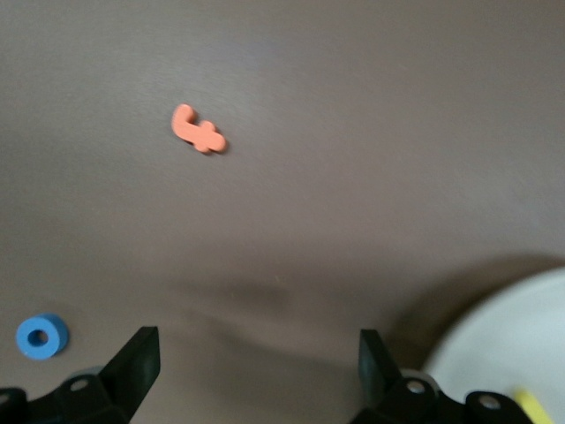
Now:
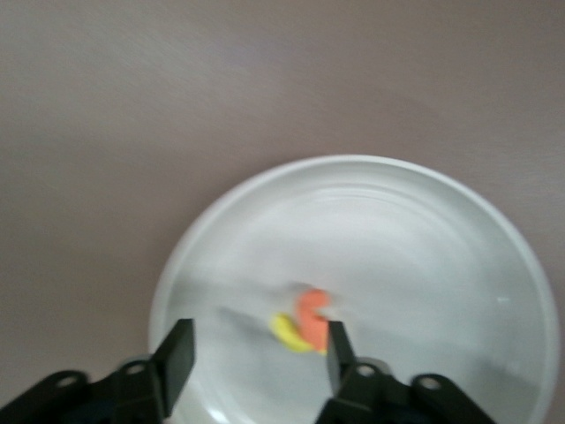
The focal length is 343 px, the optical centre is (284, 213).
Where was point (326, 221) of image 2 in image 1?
[543, 315]
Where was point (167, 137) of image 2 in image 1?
[392, 232]
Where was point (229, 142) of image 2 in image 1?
[451, 239]
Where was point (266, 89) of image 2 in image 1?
[489, 192]
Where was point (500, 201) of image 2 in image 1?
out of view
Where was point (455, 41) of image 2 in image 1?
out of view
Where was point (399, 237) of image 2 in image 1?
out of view
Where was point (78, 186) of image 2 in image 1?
[297, 276]
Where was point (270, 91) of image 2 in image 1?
[493, 193]
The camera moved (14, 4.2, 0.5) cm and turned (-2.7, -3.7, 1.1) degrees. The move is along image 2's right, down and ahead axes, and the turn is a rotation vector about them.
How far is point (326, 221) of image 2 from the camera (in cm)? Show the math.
Same point in image 1: (543, 315)
Lens distortion: small
With the camera's turn undone = (543, 315) rotated by (2.7, 3.7, -1.1) degrees = (578, 297)
Disparity in x = 578 - 326 = 252 px
Pixels from centre = 578 - 284 = 294 px
Depth = (focal length * move right - pixels from centre * move ahead) / disparity = (343 * 14 - 294 * 0.5) / 252 = (4802 - 147) / 252 = 4655 / 252 = 18.5 cm
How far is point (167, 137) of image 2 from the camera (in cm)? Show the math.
Same point in image 1: (392, 232)
Lens distortion: small
With the camera's turn undone = (392, 232) rotated by (2.7, 3.7, -1.1) degrees = (417, 214)
Disparity in x = 417 - 167 = 250 px
Pixels from centre = 417 - 284 = 133 px
Depth = (focal length * move right - pixels from centre * move ahead) / disparity = (343 * 14 - 133 * 0.5) / 250 = (4802 - 66.5) / 250 = 4735.5 / 250 = 18.9 cm
